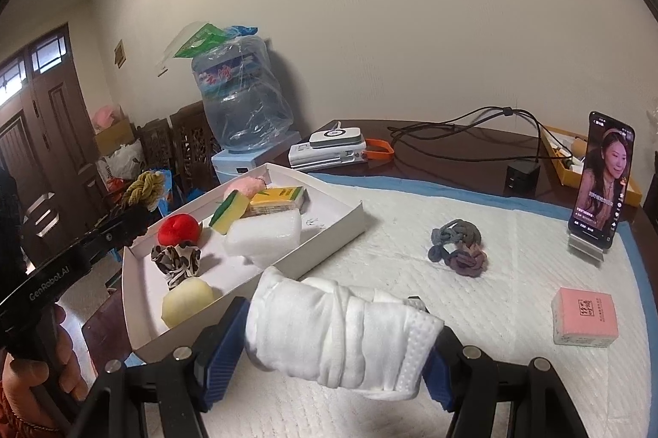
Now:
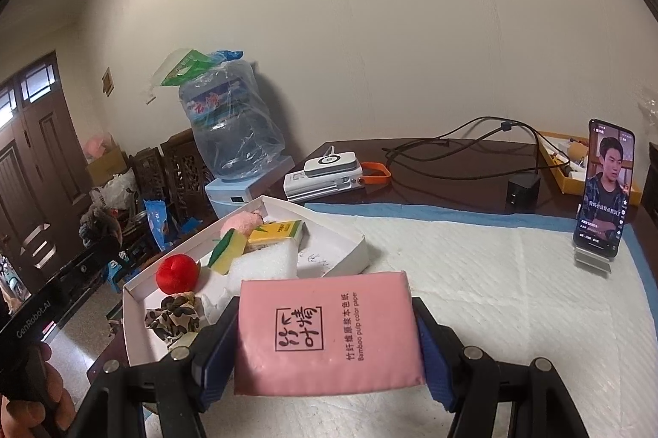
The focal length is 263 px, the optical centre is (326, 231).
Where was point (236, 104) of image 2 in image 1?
[247, 78]
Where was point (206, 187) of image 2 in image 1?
[213, 158]
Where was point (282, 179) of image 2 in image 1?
[288, 150]
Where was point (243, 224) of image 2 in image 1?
[246, 187]
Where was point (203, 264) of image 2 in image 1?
[205, 224]
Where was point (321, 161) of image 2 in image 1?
[326, 134]
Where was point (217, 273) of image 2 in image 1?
[217, 233]
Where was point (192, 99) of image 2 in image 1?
[204, 71]
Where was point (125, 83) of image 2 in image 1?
[138, 55]
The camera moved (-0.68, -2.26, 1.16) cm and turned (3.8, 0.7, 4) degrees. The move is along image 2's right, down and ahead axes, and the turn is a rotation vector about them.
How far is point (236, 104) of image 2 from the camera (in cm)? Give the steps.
Match in image 1: (247, 78)
Lens distortion: too large to triangulate
Depth by eye ≈ 68.9 cm
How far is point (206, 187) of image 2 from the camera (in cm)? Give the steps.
Match in image 1: (213, 158)
Lens distortion: too large to triangulate
Depth by eye ≈ 89.1 cm
